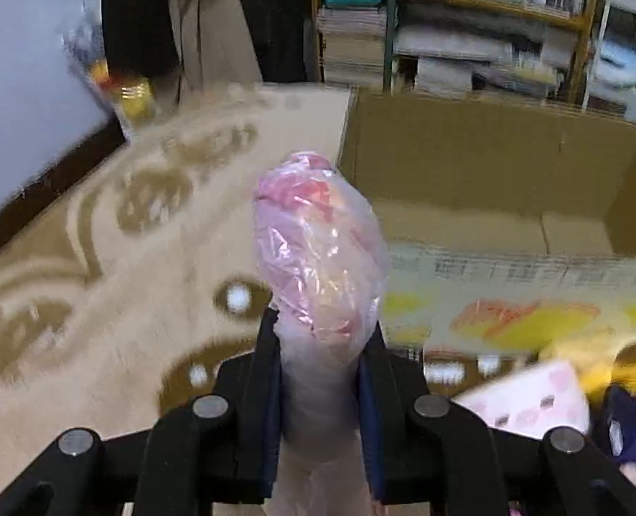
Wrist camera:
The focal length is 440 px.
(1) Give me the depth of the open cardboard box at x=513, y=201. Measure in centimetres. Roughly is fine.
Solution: 35 cm
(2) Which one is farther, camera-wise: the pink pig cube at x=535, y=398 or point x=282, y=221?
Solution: the pink pig cube at x=535, y=398
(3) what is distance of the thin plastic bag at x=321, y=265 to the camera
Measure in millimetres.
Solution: 100 mm
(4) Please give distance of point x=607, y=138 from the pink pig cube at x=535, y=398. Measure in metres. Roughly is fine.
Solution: 0.22 m
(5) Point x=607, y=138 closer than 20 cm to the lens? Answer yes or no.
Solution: no
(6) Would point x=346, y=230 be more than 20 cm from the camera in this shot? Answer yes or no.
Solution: no
